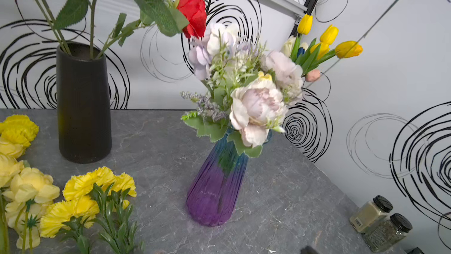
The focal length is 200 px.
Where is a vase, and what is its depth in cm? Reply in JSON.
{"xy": [83, 112], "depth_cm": 37.0}
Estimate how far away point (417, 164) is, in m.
0.584
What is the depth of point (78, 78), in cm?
33.7
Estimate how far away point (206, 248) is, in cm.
38.5
